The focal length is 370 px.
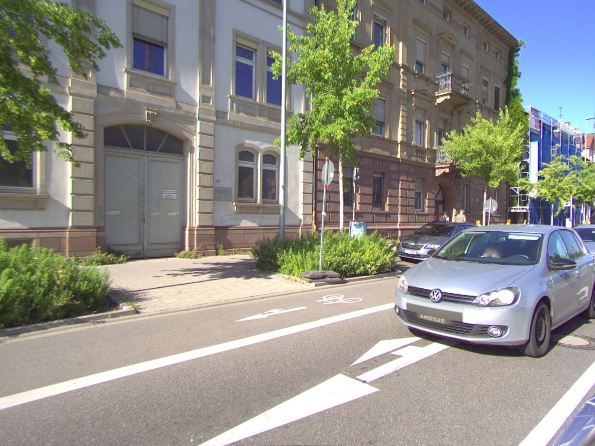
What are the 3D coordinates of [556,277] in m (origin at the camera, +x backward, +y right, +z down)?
(-4.46, 3.15, 0.64)

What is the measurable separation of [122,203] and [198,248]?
2.67m

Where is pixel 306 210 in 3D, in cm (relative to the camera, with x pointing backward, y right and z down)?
(-1530, 40, -49)

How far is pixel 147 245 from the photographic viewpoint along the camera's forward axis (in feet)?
38.6

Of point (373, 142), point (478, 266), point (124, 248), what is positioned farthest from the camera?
point (373, 142)

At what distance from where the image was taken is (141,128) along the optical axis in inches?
454

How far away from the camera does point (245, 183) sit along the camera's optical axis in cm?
1376

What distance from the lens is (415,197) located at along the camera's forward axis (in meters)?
20.2

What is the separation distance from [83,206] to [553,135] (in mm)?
35021

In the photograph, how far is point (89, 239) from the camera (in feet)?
33.6

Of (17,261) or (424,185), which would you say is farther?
(424,185)

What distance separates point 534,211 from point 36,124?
103 feet

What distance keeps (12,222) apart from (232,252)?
6154 millimetres

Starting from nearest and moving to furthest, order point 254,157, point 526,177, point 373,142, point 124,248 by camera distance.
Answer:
point 124,248
point 254,157
point 373,142
point 526,177

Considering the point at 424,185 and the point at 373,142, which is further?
the point at 424,185

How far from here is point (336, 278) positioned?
28.7 feet

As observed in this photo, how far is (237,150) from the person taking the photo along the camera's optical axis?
13.2 metres

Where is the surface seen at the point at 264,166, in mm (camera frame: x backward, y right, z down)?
(-14212, -1243, -2106)

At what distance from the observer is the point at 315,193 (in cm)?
1550

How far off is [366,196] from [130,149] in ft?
34.6

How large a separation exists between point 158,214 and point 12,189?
3.77 metres

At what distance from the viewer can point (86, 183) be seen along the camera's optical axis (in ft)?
33.3

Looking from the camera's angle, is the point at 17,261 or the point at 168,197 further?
the point at 168,197
